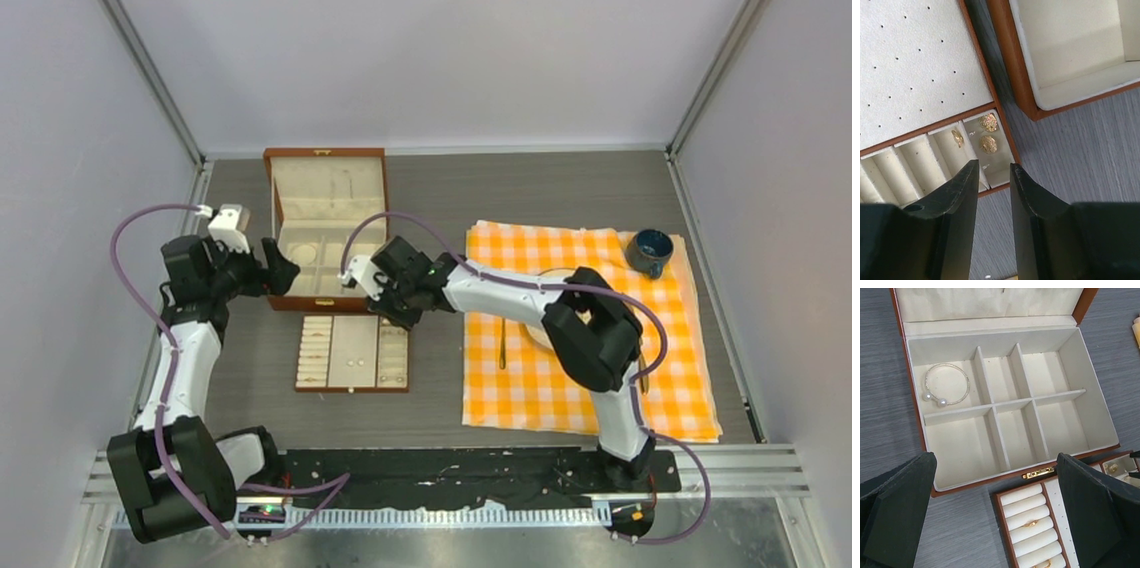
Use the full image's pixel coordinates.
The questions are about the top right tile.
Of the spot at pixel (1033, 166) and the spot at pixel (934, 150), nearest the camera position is the spot at pixel (934, 150).
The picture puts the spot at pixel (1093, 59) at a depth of 16.1 cm.
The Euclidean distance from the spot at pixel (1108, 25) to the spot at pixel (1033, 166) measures 11.4 cm.
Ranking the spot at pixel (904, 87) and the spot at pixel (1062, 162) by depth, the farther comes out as the spot at pixel (1062, 162).
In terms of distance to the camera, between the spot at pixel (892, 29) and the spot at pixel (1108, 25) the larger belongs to the spot at pixel (1108, 25).
